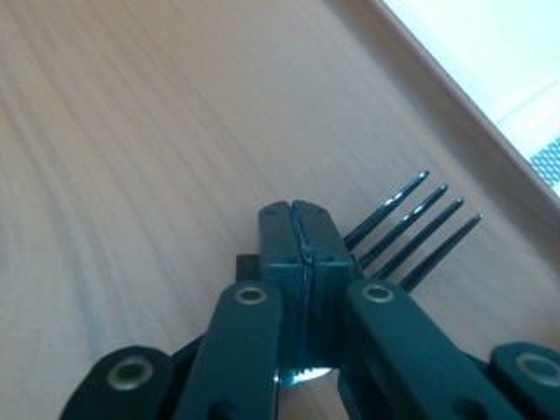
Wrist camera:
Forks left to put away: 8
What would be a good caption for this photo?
A dark gripper reaches over a wood-grain surface, with a fork's tines showing beside its jaws.
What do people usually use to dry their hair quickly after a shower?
A hair dryer
Range to the dark tines at (420, 237)? In cm, please. Answer in a sentence.
The z-distance from the camera to the dark tines at (420, 237) is 11.8 centimeters.
Estimate the camera's range to the tray floor at (62, 132). In cm, please. Answer in a sentence.
The depth of the tray floor at (62, 132) is 12.0 centimeters.
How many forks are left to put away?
There are 8 forks left to put away.
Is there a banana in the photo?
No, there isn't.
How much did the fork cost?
The photo can't show what the fork cost, so I can't tell.
